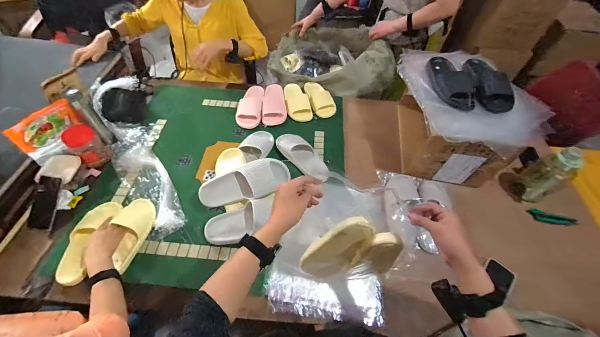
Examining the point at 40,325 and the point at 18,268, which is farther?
the point at 18,268

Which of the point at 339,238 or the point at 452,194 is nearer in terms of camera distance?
the point at 339,238

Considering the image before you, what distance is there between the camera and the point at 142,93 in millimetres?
1119

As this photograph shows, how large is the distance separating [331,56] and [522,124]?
84.9cm

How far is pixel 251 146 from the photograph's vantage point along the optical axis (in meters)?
0.924

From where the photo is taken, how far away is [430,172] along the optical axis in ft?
3.002

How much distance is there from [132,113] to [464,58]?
1307mm

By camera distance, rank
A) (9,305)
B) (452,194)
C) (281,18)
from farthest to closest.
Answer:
(281,18) → (452,194) → (9,305)

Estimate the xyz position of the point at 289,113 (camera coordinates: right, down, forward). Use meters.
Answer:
(-0.042, -0.225, 1.068)

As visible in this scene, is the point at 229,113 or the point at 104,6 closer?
the point at 229,113

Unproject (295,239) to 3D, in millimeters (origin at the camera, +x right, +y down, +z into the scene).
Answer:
(-14, 215, 790)

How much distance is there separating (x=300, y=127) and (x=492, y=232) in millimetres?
833

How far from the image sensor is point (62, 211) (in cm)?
79.8

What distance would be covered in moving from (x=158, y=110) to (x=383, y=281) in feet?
3.528

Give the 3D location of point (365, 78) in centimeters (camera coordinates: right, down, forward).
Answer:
(29.9, -40.6, 118.5)

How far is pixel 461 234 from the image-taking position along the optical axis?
481 millimetres

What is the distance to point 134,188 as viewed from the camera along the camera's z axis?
33.82 inches

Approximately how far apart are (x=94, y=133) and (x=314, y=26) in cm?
107.6

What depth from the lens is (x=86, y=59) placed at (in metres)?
1.054

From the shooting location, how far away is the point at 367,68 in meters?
1.162

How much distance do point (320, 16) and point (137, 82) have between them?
898mm

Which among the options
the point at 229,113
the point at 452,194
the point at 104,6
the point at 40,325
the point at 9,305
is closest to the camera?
the point at 40,325

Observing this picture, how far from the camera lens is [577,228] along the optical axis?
0.834 meters
